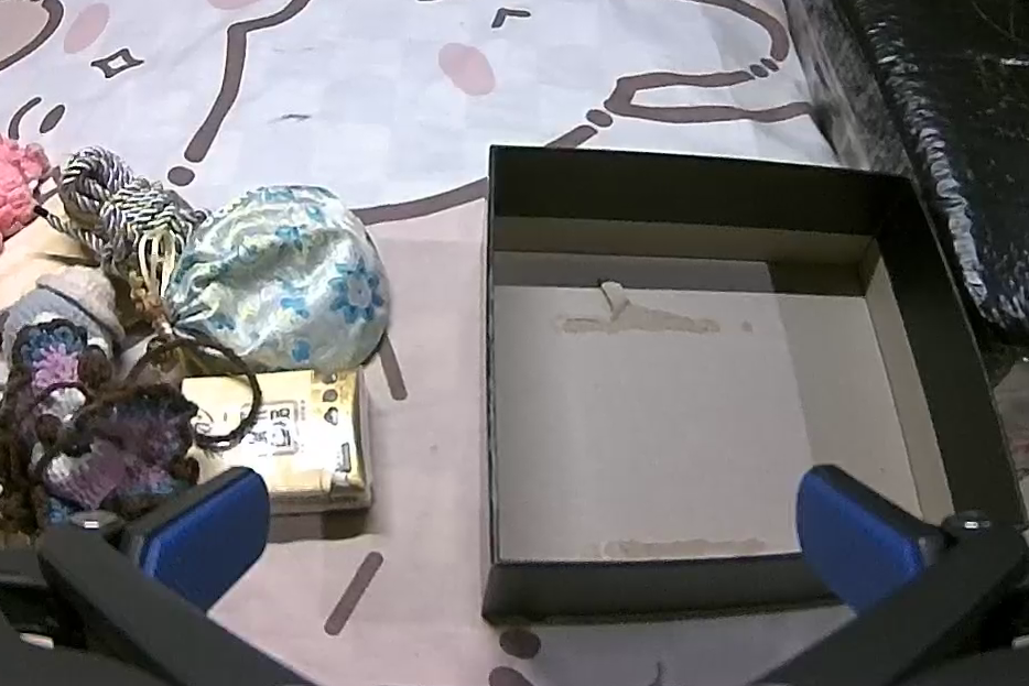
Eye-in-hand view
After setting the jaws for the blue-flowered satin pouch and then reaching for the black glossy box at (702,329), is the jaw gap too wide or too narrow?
too narrow
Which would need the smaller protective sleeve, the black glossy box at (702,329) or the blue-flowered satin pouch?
the blue-flowered satin pouch
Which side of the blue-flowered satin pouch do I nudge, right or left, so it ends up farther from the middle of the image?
right
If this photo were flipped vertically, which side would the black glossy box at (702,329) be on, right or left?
right
